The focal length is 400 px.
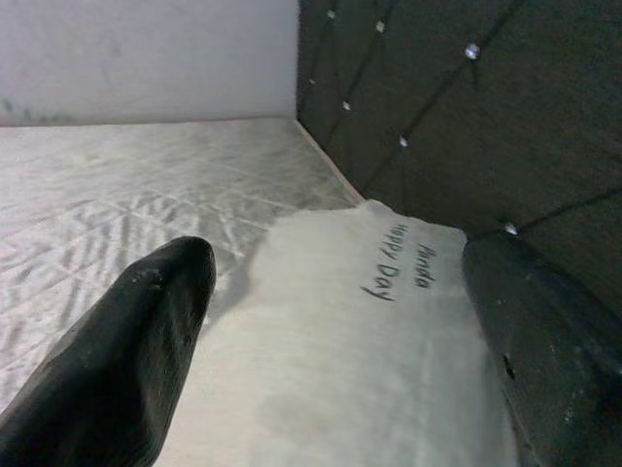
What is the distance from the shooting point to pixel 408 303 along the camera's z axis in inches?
15.24

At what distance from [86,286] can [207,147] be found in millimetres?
563

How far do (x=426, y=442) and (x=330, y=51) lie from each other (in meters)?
0.904

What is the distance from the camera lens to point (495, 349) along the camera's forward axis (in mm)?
86

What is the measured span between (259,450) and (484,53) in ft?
1.674

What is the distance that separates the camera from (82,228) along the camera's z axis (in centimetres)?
73.5

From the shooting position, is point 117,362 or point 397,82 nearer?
point 117,362

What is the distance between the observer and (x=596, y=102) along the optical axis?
1.238ft

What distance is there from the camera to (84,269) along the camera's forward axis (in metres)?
0.641

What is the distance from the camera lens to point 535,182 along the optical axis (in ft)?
1.479

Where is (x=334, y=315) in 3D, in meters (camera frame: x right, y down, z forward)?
(0.019, 0.076, 0.364)

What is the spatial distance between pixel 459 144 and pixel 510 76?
0.117m

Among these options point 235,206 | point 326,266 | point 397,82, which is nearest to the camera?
point 326,266

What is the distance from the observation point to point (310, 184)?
0.936m

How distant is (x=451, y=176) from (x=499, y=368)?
543 millimetres

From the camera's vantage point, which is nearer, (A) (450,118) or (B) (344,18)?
(A) (450,118)

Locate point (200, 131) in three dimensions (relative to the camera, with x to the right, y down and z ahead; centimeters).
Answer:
(-33.3, -29.8, 116.2)

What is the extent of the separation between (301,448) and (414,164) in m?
0.517

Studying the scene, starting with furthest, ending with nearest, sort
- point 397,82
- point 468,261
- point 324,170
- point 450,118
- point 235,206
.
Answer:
point 324,170, point 235,206, point 397,82, point 450,118, point 468,261

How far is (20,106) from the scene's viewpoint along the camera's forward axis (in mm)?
1104

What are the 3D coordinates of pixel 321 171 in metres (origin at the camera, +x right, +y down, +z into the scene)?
(0.018, -0.154, 0.992)

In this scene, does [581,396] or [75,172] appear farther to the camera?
[75,172]

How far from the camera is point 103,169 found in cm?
92.9
